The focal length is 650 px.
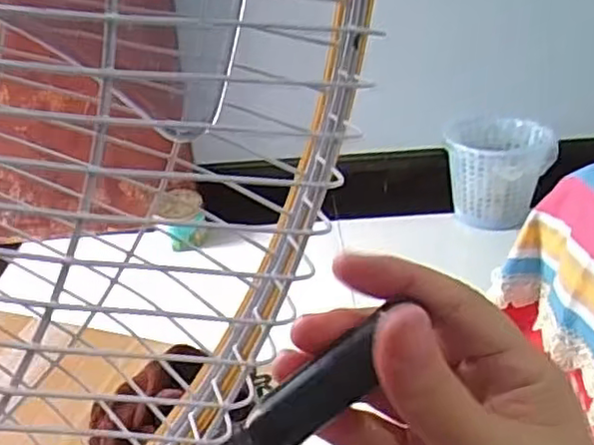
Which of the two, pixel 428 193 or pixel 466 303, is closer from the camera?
pixel 466 303

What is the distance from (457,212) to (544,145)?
28.5cm

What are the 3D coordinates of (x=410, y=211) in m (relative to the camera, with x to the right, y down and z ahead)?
(0.345, -0.035, 1.985)

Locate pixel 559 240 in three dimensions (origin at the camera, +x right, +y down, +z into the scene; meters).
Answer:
(0.370, 0.026, 0.938)

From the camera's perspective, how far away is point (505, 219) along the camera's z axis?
1729 mm

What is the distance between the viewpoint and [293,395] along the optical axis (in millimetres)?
199

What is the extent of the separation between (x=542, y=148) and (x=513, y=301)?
2.492 feet

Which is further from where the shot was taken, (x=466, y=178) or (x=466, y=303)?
(x=466, y=178)

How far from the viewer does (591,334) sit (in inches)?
33.38

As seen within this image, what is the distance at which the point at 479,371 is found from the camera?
215mm

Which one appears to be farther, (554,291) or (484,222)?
(484,222)

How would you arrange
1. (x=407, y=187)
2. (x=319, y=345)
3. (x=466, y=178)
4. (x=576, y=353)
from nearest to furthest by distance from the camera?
(x=319, y=345) → (x=576, y=353) → (x=466, y=178) → (x=407, y=187)

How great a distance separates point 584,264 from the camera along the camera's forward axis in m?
0.875

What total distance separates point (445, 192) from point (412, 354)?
175.6 cm

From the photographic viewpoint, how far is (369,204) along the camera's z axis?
79.96 inches

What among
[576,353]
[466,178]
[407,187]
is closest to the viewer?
[576,353]

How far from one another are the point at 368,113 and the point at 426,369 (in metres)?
1.835

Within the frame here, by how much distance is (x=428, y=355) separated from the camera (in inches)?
7.43

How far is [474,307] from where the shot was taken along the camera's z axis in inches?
8.34

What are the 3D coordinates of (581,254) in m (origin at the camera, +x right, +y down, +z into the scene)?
(0.377, 0.043, 0.884)

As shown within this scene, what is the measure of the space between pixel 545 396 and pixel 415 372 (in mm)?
50

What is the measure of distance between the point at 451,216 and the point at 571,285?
3.308 ft

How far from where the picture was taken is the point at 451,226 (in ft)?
6.166
